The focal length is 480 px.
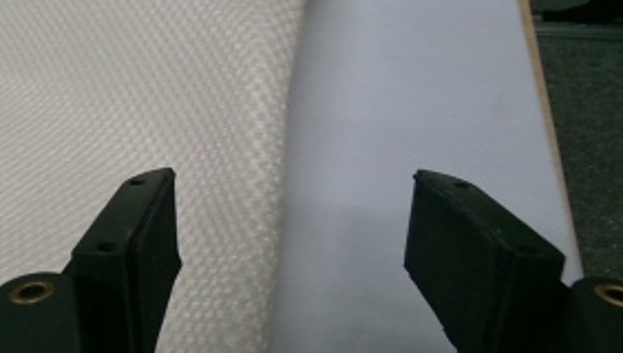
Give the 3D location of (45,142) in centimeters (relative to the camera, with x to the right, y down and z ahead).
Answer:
(-10.8, -1.4, 18.2)

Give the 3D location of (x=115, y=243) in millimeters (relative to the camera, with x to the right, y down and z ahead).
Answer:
(-30, 10, 69)

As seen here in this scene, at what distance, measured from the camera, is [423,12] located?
0.214m

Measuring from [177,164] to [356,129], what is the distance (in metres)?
0.067

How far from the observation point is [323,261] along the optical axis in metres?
0.150

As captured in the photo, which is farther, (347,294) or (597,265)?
(597,265)

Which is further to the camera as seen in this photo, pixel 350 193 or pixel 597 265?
pixel 597 265

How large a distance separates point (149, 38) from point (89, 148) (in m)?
0.051

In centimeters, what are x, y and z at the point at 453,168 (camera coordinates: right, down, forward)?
(4.7, -0.3, 16.8)

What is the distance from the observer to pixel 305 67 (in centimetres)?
19.9

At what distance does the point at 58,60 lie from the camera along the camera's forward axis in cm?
20.2

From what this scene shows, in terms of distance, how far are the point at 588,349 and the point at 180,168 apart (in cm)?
13.7

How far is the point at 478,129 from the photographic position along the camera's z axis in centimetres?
17.7

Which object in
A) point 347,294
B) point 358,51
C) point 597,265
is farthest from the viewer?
point 597,265

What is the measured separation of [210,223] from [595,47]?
127.2 centimetres

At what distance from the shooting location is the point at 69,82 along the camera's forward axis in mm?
198

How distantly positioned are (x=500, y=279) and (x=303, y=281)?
8.0 cm

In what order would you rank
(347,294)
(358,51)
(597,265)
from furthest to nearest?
(597,265) → (358,51) → (347,294)

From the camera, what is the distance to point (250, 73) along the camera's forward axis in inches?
6.66

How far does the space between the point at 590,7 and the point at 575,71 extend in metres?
0.192

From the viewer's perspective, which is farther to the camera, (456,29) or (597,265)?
(597,265)

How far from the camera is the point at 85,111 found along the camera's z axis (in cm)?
19.0

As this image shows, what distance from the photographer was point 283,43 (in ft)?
0.563
